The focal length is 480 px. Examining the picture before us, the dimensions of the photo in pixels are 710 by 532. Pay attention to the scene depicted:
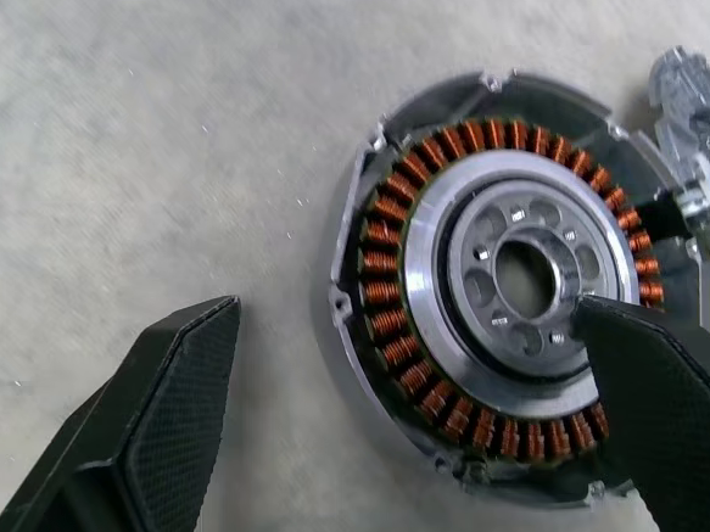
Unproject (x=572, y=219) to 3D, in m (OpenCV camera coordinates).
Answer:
(0.048, -0.010, 0.107)

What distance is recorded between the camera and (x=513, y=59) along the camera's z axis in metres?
0.139

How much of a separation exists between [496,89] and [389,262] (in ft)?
0.153

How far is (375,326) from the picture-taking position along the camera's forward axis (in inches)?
3.58

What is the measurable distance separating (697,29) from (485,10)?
87 mm

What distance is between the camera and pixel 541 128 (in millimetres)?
112

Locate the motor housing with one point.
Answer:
[503, 285]

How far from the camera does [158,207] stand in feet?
0.331

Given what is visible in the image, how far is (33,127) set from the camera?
0.097m

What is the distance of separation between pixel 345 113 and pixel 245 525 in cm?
9.3

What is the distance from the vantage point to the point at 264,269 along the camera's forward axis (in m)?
0.104

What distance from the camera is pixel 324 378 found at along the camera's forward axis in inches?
4.02

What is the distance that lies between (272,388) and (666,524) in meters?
0.069

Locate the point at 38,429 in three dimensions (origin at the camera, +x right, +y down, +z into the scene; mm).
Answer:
(-57, 29, 86)

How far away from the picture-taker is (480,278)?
0.328 feet

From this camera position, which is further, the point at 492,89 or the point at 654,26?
the point at 654,26
